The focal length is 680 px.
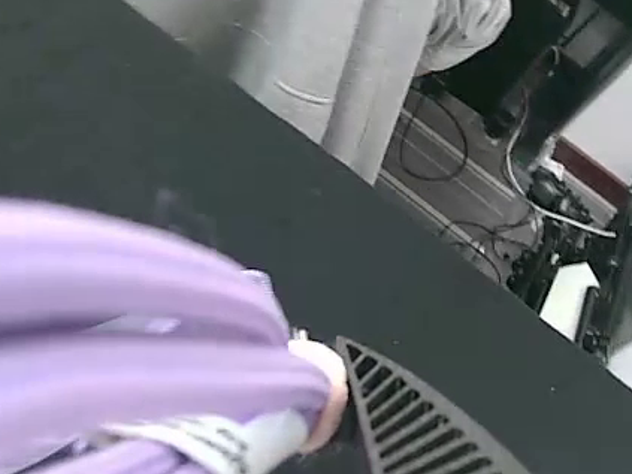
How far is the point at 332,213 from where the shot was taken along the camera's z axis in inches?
19.98

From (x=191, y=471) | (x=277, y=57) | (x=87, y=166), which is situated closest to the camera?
(x=191, y=471)

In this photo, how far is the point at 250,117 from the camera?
0.533 meters

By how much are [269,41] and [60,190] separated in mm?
279

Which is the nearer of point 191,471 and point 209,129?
point 191,471

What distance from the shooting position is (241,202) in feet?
1.602

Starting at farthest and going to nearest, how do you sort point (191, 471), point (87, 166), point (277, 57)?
point (277, 57) → point (87, 166) → point (191, 471)

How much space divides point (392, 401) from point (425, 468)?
0.016 m

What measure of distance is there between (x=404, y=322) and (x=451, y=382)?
52mm

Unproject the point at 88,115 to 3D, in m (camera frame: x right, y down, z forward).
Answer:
(-0.159, -0.085, 0.487)

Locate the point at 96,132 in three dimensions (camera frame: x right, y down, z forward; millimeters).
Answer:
(-153, -73, 482)

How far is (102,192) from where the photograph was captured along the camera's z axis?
45.7 centimetres

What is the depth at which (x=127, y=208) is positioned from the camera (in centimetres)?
45.6

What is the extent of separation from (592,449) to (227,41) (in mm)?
482

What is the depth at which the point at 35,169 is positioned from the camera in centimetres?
45.1

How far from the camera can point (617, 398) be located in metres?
0.496

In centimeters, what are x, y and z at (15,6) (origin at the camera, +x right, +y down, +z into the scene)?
(-22.4, -17.2, 51.9)

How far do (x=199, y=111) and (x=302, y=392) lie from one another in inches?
17.40

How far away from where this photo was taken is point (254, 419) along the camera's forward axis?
97 mm

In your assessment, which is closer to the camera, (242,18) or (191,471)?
(191,471)

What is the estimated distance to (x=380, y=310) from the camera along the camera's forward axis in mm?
475

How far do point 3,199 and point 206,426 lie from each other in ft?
1.270
